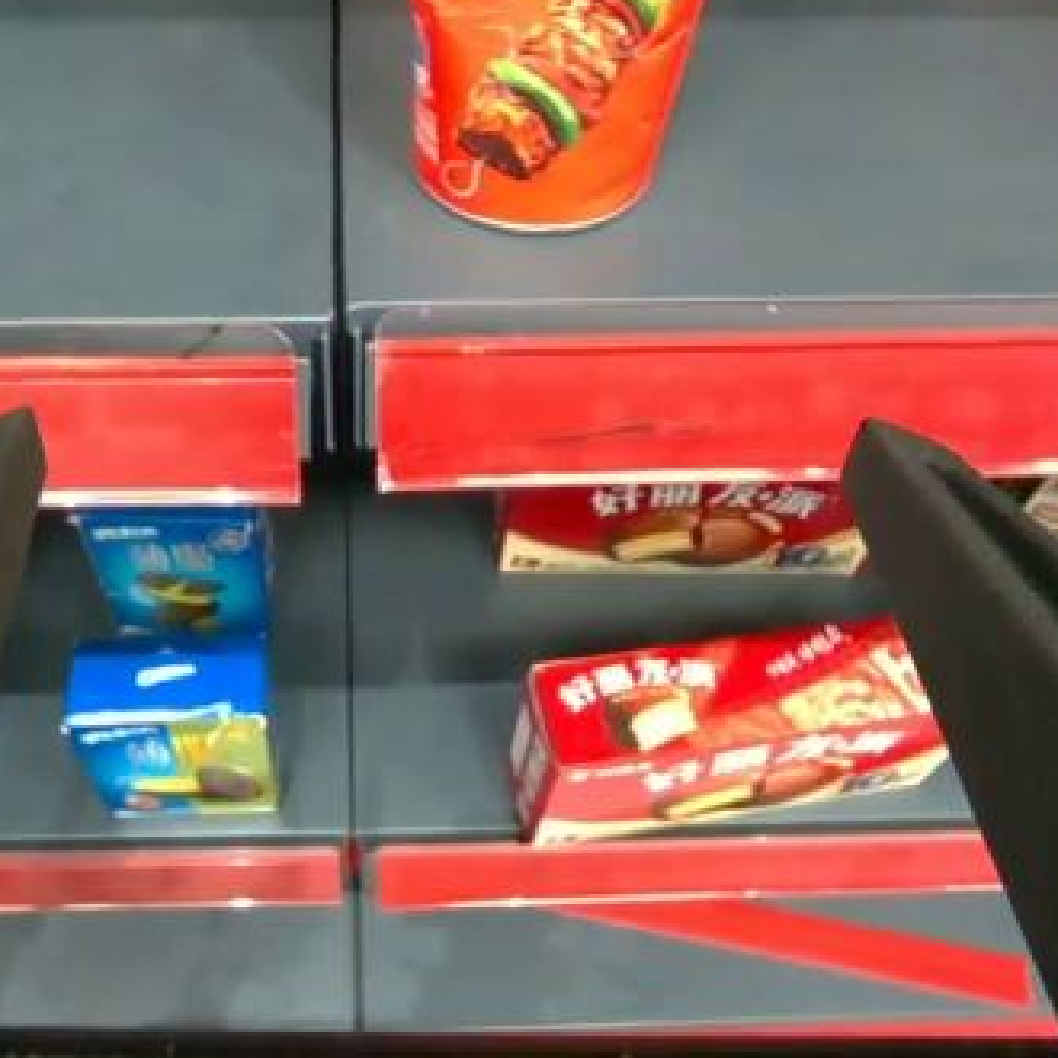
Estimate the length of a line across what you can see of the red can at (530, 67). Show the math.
Physical size ≈ 7.2 cm
Opposite edges: (421, 67), (684, 67)
Apparent size = 684 - 421 = 263 px
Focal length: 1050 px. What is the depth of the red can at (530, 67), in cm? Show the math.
Depth = focal length * physical size / apparent size = 1050 * 7.2 / 263 = 28.7 cm
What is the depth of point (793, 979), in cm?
70.0
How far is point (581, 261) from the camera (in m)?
0.29
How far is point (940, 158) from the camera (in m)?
0.32
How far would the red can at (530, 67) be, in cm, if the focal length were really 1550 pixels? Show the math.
Depth = focal length * physical size / apparent size = 1550 * 7.2 / 263 = 42.4 cm
